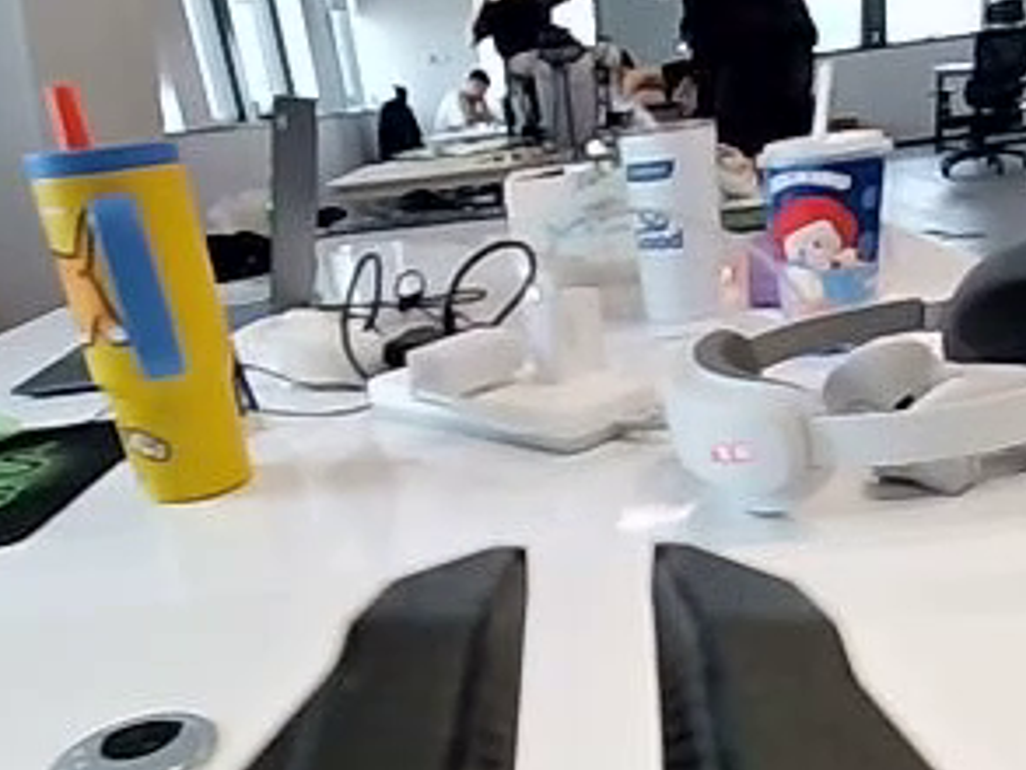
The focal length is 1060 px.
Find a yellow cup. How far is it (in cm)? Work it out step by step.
Position in the image: (117, 211)
Opposite edges: (87, 335), (218, 300)
Size in pixels = sqrt((218 - 87)^2 + (335 - 300)^2) = 136 px
Physical size ≈ 7.7 cm
Distance from the camera = focal length * physical size / size in pixels = 1060 * 7.7 / 136 = 60.0 cm
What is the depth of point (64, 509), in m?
0.67
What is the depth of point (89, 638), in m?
0.48
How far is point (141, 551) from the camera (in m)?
0.58
